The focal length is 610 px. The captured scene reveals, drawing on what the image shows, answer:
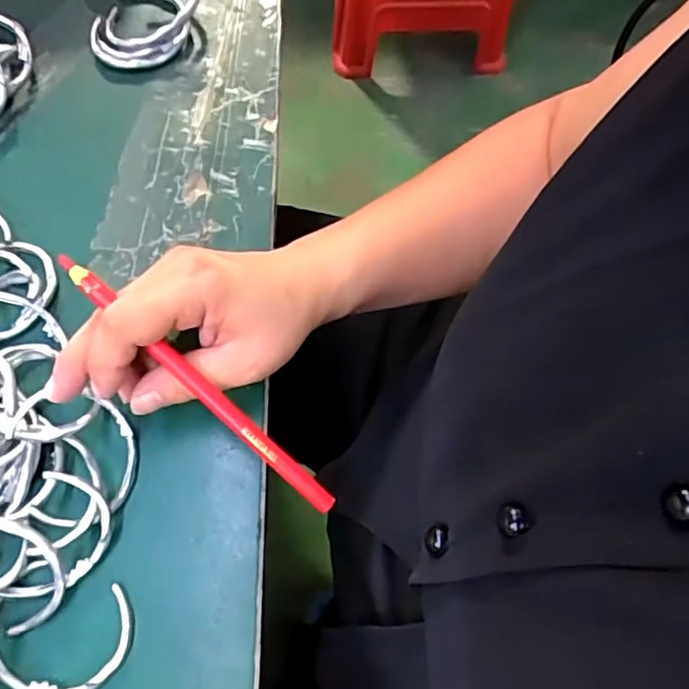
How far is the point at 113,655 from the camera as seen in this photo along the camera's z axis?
27.8cm

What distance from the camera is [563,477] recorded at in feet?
0.60

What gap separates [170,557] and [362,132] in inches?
48.83

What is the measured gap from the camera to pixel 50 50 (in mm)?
405

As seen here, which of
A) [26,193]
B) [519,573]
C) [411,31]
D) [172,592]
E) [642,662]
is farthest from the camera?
[411,31]

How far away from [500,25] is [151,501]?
1398mm

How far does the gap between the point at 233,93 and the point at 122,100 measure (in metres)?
0.07

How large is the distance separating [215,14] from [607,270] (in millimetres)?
350

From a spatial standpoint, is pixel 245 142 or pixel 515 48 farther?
pixel 515 48

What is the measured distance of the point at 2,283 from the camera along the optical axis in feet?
1.12

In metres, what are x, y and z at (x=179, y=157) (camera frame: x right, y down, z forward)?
(-0.103, -0.117, 0.381)

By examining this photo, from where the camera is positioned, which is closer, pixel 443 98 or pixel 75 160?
pixel 75 160

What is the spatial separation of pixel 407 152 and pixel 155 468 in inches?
45.70

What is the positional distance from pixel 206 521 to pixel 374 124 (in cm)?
123.0

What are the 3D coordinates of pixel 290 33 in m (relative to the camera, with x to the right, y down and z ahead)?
(-0.119, -0.687, 1.348)

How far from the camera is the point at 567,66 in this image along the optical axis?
138.8cm

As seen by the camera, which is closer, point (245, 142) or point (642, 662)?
point (642, 662)

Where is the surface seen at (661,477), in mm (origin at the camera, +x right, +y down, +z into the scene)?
(87, 36, 167)

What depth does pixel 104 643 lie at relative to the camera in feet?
0.92

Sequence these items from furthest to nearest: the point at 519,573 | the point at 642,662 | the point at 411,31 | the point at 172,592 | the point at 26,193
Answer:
the point at 411,31 > the point at 26,193 > the point at 172,592 > the point at 519,573 > the point at 642,662

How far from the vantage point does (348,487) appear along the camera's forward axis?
362mm

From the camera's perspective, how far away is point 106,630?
282mm

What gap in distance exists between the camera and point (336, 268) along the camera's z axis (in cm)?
31.3
